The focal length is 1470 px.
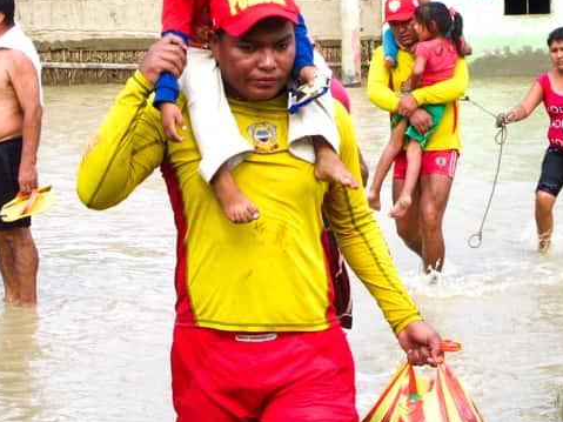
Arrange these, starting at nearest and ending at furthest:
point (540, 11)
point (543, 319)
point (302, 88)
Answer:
point (302, 88) → point (543, 319) → point (540, 11)

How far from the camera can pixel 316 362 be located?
3401mm

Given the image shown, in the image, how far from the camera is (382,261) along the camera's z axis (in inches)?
144

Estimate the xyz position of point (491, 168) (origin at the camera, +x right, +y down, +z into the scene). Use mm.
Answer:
(1931, -388, 13402)

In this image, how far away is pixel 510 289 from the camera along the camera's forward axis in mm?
8247

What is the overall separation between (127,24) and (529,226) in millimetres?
14380

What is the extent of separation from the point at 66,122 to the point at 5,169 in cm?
1055

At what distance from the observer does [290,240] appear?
3.44 meters

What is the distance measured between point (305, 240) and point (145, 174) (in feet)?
1.34

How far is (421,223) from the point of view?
26.4 feet

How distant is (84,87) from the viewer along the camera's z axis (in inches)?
918

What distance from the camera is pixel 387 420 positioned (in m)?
3.41

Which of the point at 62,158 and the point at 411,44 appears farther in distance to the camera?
the point at 62,158

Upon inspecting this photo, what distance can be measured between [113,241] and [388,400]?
22.7 ft

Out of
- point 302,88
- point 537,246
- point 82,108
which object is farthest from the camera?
point 82,108

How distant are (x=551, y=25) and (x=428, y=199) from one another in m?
16.3

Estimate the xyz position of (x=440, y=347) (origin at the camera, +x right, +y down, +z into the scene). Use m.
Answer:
(0.38, 0.33, 3.53)

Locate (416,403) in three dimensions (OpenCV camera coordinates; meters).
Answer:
(0.31, 0.45, 3.41)

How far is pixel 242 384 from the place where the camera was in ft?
11.1

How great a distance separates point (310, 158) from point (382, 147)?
11487mm

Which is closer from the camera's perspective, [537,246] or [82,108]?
[537,246]

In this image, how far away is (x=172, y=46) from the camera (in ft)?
10.9

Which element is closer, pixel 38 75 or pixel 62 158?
pixel 38 75
